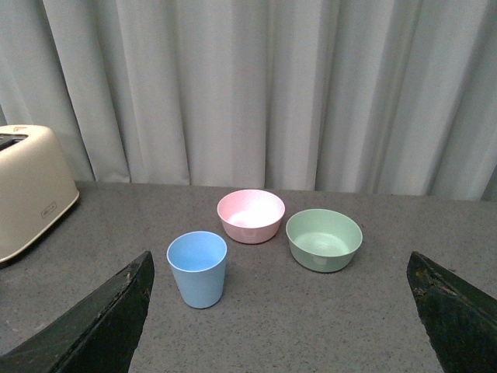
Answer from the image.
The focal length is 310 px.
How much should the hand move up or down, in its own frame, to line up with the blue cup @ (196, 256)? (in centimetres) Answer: 22.8 cm down.
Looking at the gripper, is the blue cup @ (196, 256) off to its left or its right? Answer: Left.
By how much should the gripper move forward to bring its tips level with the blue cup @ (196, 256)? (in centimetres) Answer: Around 25.4 cm.
